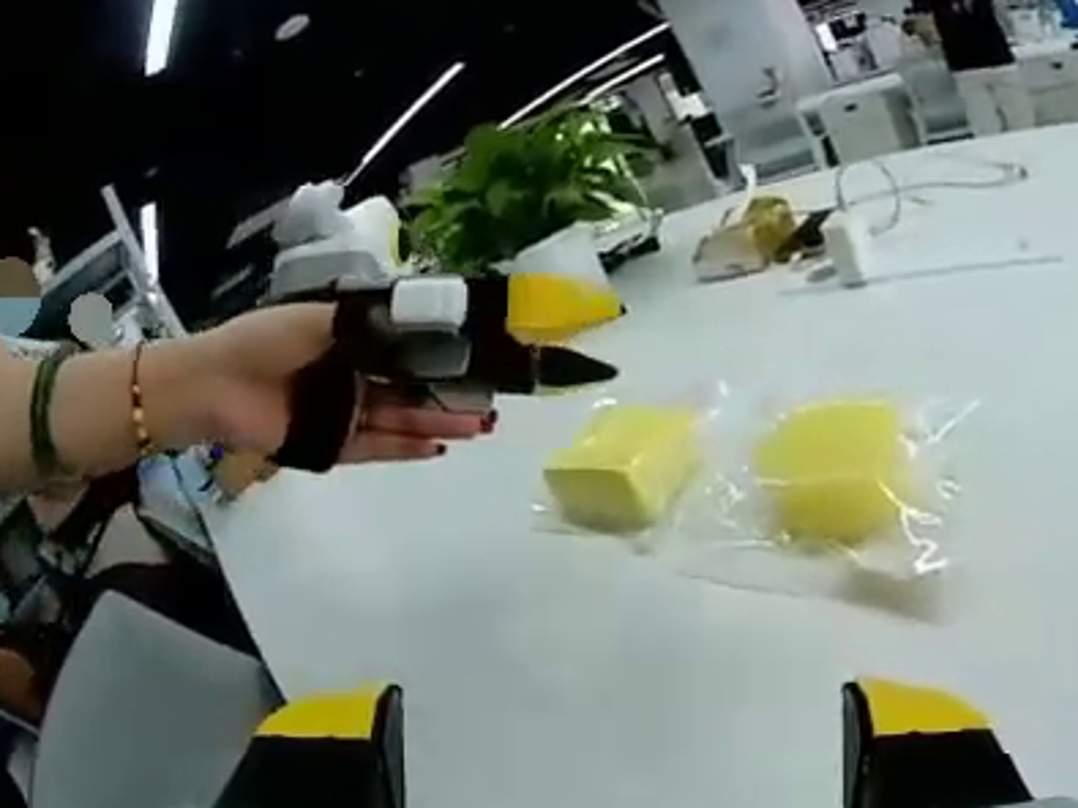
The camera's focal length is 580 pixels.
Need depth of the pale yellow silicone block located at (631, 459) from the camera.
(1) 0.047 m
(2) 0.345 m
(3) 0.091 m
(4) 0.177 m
2

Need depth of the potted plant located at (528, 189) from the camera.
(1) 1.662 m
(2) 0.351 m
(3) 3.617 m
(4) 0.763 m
4

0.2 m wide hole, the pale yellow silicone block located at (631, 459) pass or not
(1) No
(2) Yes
2

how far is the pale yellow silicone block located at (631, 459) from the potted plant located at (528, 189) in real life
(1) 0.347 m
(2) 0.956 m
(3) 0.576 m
3

